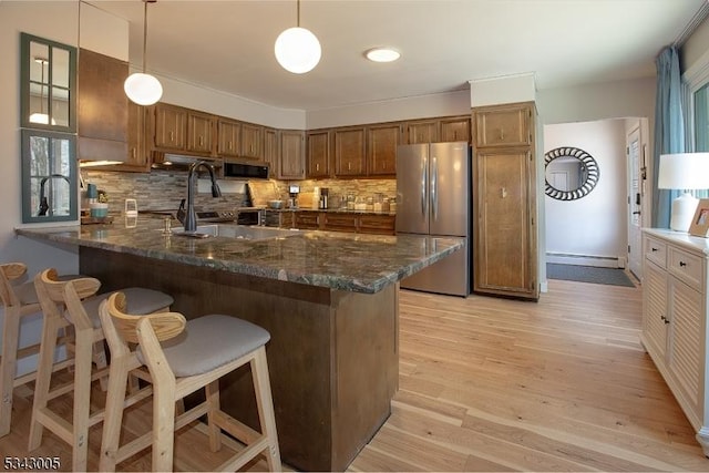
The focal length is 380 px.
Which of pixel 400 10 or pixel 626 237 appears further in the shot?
pixel 626 237

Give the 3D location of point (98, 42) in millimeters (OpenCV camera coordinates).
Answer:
(-1862, -1408, 2754)

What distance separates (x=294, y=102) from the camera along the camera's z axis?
5.43m

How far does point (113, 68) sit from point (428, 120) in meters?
3.50

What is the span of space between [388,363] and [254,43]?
114 inches

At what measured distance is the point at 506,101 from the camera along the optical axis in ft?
13.8

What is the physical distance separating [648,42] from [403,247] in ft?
10.9

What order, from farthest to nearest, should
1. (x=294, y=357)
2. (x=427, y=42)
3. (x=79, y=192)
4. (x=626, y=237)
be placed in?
(x=626, y=237) > (x=427, y=42) > (x=79, y=192) > (x=294, y=357)

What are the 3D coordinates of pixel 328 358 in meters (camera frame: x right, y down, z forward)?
(-0.10, 0.47, 1.45)

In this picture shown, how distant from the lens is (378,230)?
504 cm

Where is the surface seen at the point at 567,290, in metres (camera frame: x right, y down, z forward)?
(2.63, 0.67, 4.68)

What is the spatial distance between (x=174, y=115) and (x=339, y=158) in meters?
2.27

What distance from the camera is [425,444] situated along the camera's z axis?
1770 millimetres

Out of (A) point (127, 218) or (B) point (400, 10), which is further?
(A) point (127, 218)

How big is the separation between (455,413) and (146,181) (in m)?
4.18

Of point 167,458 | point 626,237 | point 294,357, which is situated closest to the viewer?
point 167,458

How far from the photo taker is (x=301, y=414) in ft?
5.05

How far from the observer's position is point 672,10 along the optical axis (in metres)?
2.74

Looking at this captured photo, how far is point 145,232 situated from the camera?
2242mm

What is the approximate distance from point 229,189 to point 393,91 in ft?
8.70

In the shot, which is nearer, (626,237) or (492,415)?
(492,415)

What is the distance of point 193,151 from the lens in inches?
179

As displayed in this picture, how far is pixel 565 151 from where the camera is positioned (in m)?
6.55
